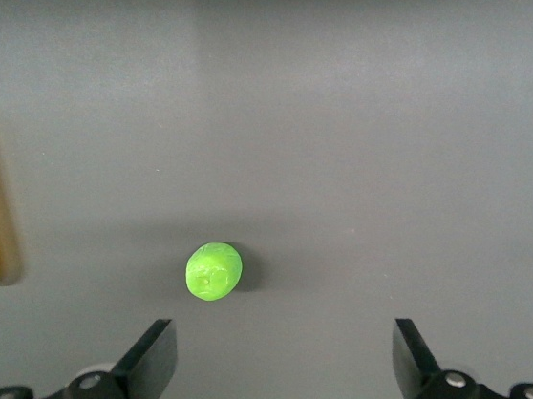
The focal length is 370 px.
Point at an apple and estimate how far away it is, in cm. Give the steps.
Location: (215, 273)
Opposite edges: (191, 293), (235, 249)
Size in the image = sqrt((235 - 191)^2 + (293 - 249)^2) = 62 px
Real size: about 8.4 cm
Distance = focal length * real size / size in the image = 370 * 8.4 / 62 = 50.1 cm
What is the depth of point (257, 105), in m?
0.50
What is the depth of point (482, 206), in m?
0.53
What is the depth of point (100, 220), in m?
0.54
